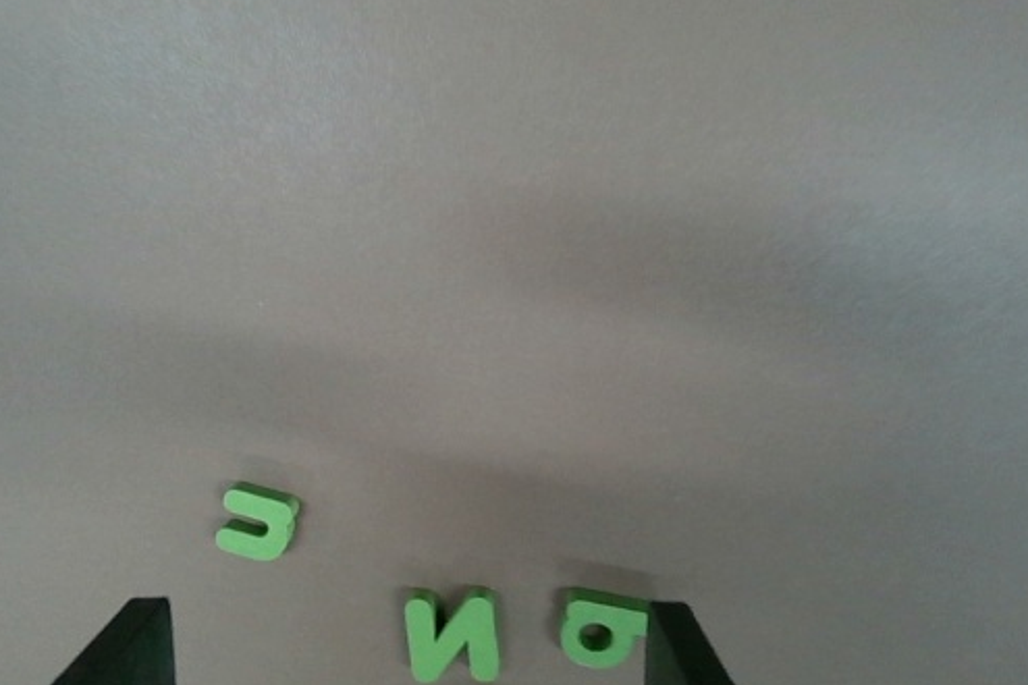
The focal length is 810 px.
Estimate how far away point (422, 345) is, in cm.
26.2
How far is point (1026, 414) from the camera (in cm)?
25.2
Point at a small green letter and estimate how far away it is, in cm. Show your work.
Location: (433, 644)
Opposite edges: (408, 637), (495, 634)
Apparent size = √((495 − 408)² + (637 − 634)²) = 87 px
Actual size ≈ 3.0 cm
Distance from the camera = focal length × actual size ÷ apparent size = 810 × 3.0 ÷ 87 = 27.9 cm
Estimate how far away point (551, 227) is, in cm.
25.1
